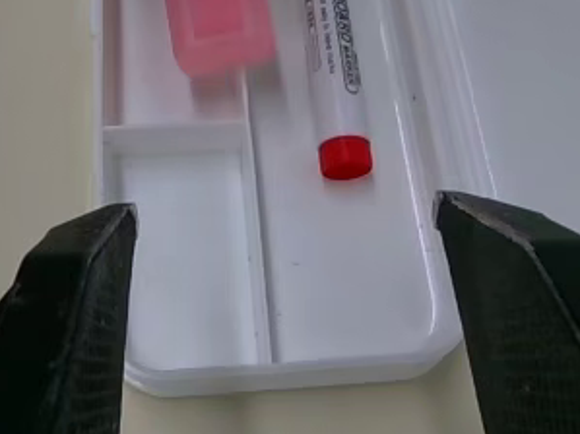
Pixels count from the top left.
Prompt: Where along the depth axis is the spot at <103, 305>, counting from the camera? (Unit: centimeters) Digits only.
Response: 8

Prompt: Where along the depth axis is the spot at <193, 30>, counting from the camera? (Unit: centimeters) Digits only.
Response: 20

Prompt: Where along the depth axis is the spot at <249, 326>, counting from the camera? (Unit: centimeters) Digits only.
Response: 19

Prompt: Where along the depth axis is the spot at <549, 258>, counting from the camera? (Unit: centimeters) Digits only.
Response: 8

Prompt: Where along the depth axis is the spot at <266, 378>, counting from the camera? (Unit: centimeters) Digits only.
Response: 19

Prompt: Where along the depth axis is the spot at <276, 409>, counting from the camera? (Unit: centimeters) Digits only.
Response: 19

